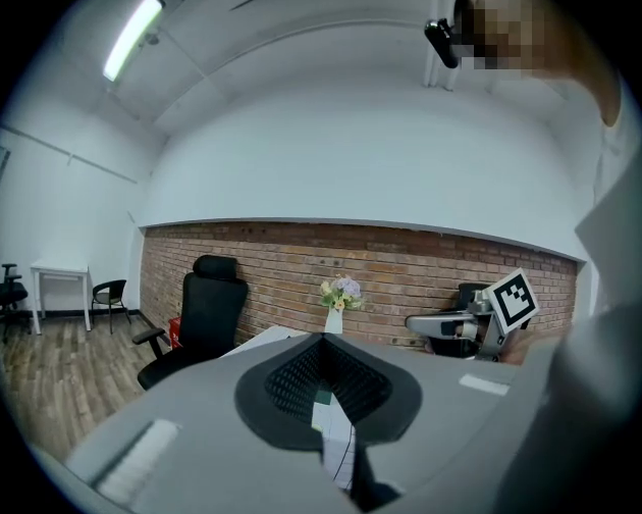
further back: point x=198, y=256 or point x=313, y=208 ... point x=198, y=256
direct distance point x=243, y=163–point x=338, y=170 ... 75cm
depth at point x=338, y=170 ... 80cm
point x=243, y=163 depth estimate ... 99cm
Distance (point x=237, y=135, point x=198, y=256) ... 116cm
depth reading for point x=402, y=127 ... 75cm
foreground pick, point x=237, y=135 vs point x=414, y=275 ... point x=414, y=275
